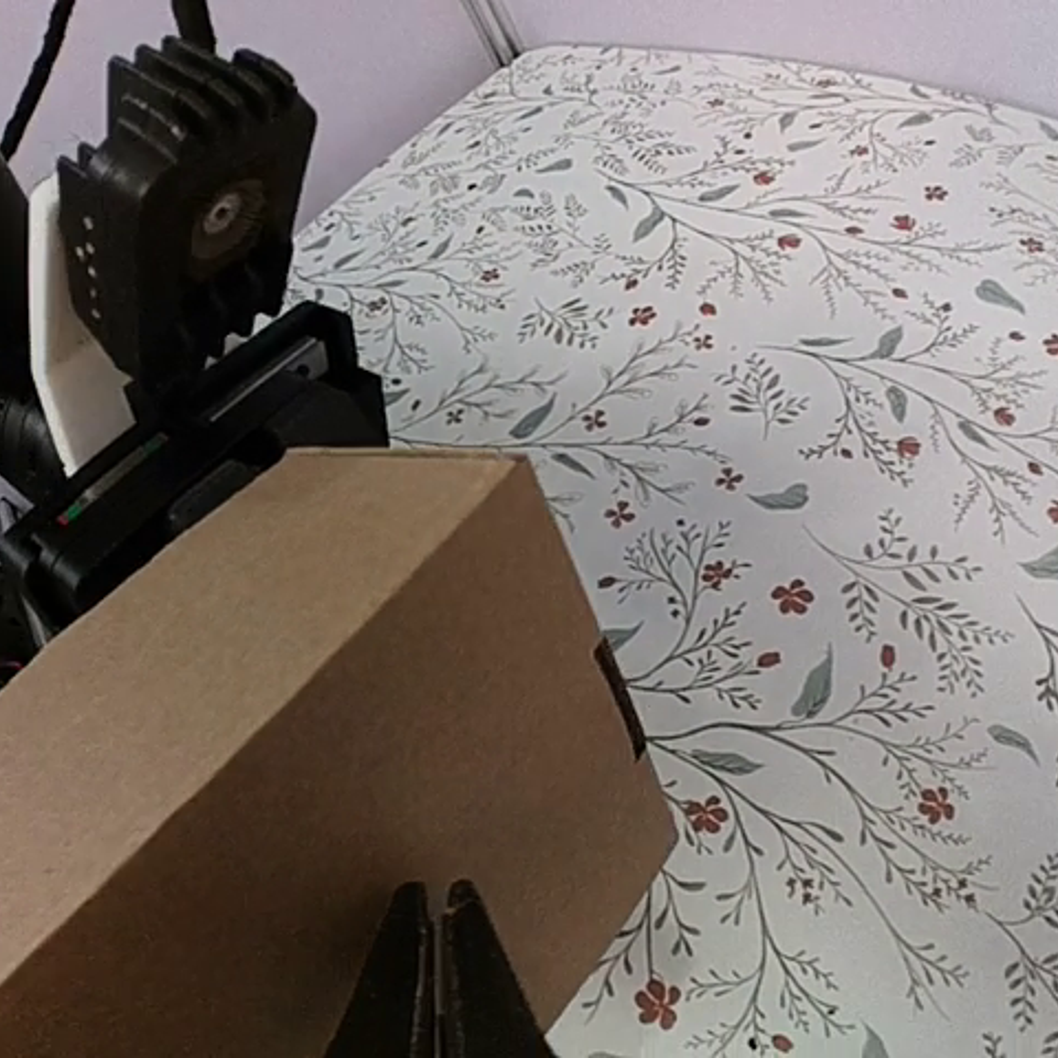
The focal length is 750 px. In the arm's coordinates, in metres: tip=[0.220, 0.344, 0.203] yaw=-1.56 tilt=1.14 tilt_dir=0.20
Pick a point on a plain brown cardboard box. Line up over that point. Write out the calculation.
Plain brown cardboard box: pixel (344, 695)
Where the gripper would land: (640, 970)
Error right in the image: about 0.002 m
Error up in the image: about 0.021 m
Image right, in the arm's axes = (cos(yaw), sin(yaw)) = (cos(-1.56), sin(-1.56)) = (0.011, -1.000)
Image up, in the arm's axes = (-sin(yaw), cos(yaw)) = (1.000, 0.011)
Move = error right * image right + error up * image up = 0.002 * (0.011, -1.000) + 0.021 * (1.000, 0.011) = (0.021, -0.002) m
Target = tip + move = (0.220, 0.344) + (0.021, -0.002) = (0.241, 0.342) m
Distance to move = sqrt(0.021^2 + (-0.002)^2) = 0.021 m
Lined up before moving (within 0.02 m)? 0.021 >= 0.02, so no
